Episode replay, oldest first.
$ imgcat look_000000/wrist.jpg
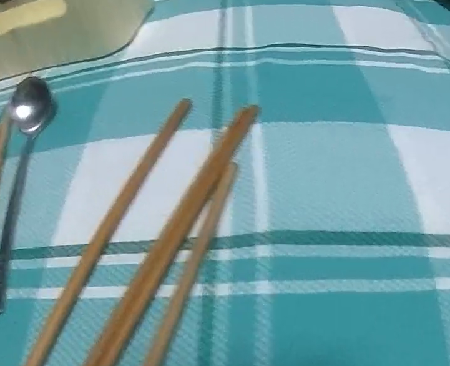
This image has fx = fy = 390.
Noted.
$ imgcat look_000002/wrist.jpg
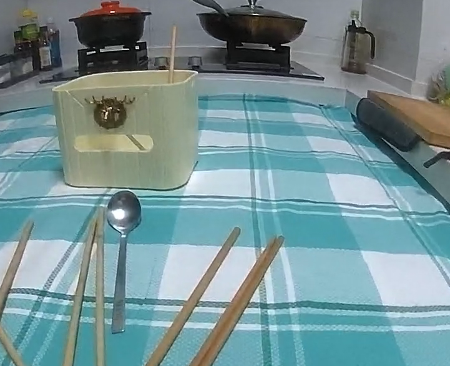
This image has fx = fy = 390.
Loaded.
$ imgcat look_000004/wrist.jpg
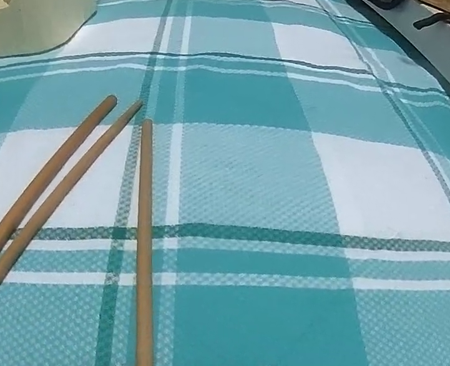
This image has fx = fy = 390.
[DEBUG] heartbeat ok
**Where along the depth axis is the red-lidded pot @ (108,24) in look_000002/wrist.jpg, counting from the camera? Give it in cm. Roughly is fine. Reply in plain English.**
Close to 102 cm.

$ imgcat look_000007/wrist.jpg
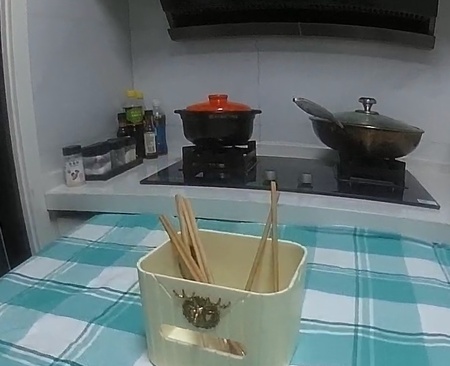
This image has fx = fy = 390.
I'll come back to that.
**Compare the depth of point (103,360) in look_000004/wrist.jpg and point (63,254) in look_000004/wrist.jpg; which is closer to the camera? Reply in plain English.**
It looks like point (103,360) in look_000004/wrist.jpg is nearer.

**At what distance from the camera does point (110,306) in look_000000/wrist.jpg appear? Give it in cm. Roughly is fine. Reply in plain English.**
Estimated at 15 cm.

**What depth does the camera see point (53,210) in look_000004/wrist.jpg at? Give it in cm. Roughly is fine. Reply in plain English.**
It's about 16 cm away.

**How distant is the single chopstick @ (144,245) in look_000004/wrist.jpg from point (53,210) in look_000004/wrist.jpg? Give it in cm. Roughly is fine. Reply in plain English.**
Straight line: 5 cm.

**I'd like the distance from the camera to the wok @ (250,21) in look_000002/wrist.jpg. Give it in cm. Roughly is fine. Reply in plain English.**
98 cm or so.

